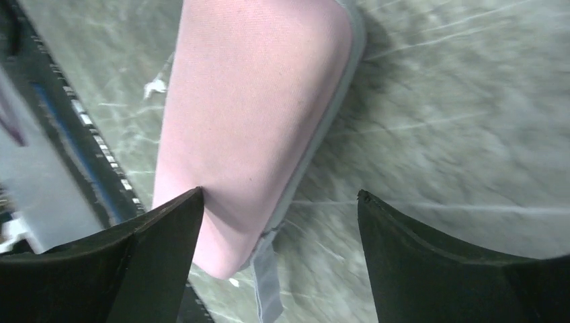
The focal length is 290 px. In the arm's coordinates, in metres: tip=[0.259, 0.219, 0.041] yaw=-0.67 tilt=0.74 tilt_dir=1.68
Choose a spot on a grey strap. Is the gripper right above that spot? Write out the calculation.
Grey strap: at (264, 260)
Going straight down, the gripper lands at: (279, 196)
Gap right in the picture ≈ -0.016 m
Gap up in the picture ≈ -0.052 m
Picture right, in the arm's axes = (cos(yaw), sin(yaw)) = (cos(-0.67), sin(-0.67)) = (0.784, -0.621)
Picture up, in the arm's axes = (-sin(yaw), cos(yaw)) = (0.621, 0.784)
Move = gap right * picture right + gap up * picture up = -0.016 * (0.784, -0.621) + (-0.052) * (0.621, 0.784) = (-0.045, -0.031) m
Goal = tip + move = (0.259, 0.219) + (-0.045, -0.031) = (0.214, 0.188) m
Length of the move = sqrt((-0.045)^2 + (-0.031)^2) = 0.055 m
Lined up (within 0.02 m)? 0.055 >= 0.02, so no
